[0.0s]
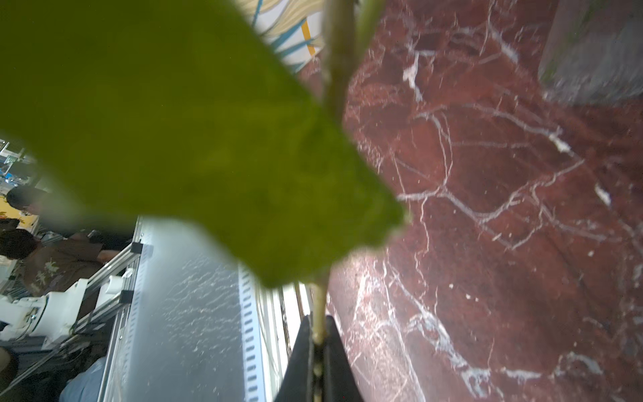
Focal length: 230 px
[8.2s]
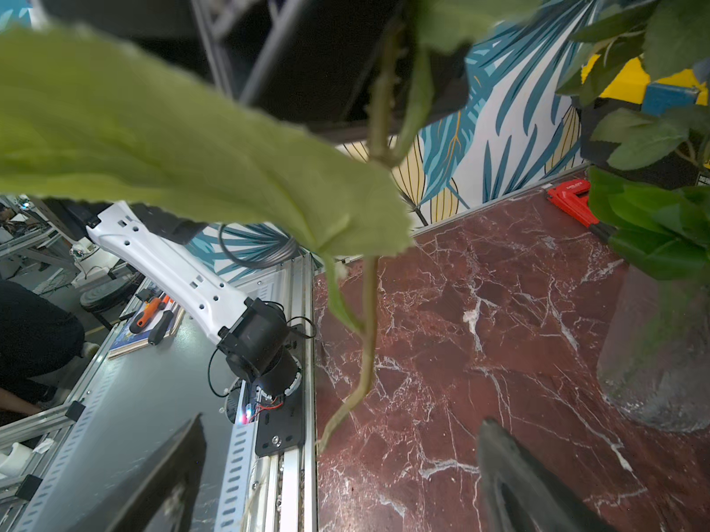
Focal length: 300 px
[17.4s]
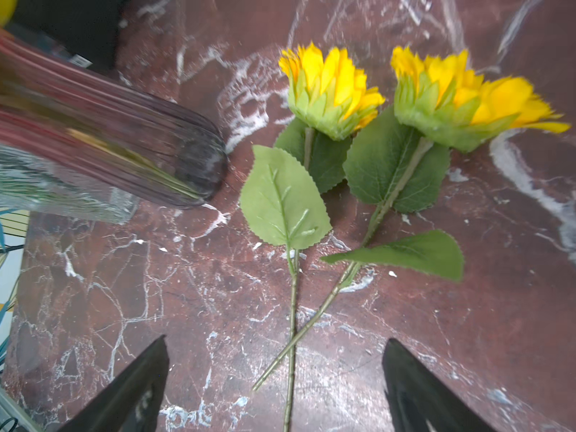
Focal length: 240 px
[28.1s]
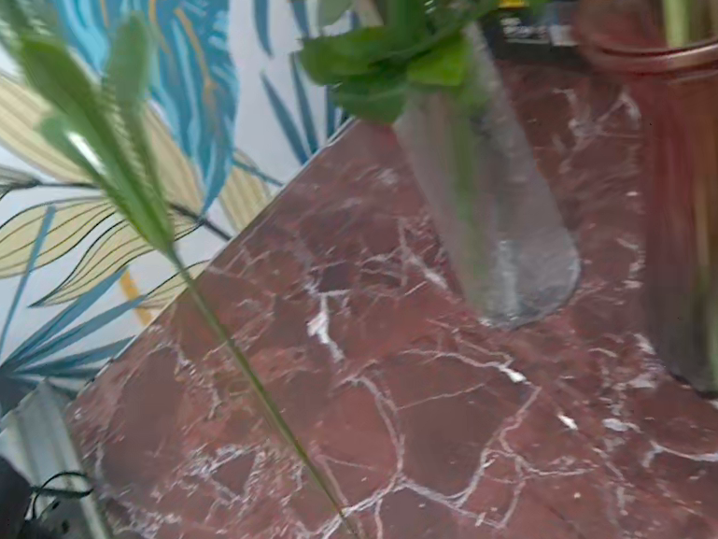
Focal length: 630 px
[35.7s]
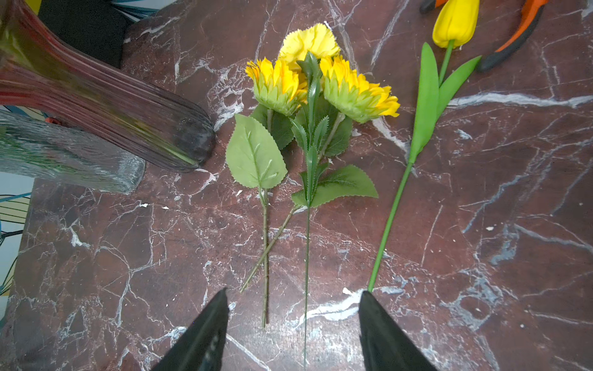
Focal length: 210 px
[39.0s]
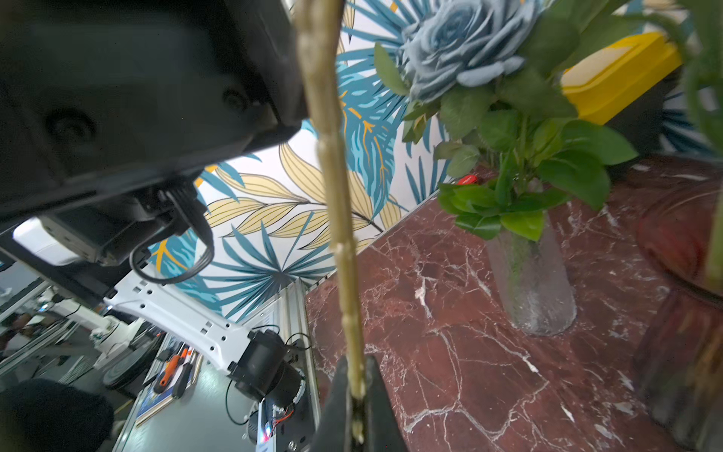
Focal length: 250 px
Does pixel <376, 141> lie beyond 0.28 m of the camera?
Yes.
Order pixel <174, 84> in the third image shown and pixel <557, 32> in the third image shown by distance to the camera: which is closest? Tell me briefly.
That's pixel <557, 32> in the third image shown.
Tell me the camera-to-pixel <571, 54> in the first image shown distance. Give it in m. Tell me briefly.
Around 0.191 m.
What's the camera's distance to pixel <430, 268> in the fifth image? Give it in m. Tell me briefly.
Roughly 0.205 m.
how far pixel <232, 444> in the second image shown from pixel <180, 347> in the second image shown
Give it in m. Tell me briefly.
Around 0.294 m, point to point.
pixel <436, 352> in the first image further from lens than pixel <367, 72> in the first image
No.
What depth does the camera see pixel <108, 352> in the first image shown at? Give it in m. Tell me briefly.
Looks like 0.548 m.
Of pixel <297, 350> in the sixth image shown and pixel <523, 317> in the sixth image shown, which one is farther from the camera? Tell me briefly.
Pixel <297, 350> in the sixth image shown, it's more distant.
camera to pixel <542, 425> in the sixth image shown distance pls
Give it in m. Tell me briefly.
I'd say 0.283 m.
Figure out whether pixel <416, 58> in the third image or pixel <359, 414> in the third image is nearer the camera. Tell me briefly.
That would be pixel <416, 58> in the third image.
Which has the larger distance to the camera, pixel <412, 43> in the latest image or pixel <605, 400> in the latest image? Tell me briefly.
Pixel <605, 400> in the latest image lies farther out.
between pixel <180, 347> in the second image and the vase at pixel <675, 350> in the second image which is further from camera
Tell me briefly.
pixel <180, 347> in the second image
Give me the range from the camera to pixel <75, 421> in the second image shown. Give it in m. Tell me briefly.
About 0.572 m.
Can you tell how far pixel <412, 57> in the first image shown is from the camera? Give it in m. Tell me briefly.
I'd say 0.350 m.
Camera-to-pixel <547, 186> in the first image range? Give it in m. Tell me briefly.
Estimated at 0.208 m.
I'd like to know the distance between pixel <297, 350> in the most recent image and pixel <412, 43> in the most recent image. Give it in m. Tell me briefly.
It comes to 0.551 m.
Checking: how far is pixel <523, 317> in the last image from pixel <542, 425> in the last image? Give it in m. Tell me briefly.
Roughly 0.108 m in a straight line.
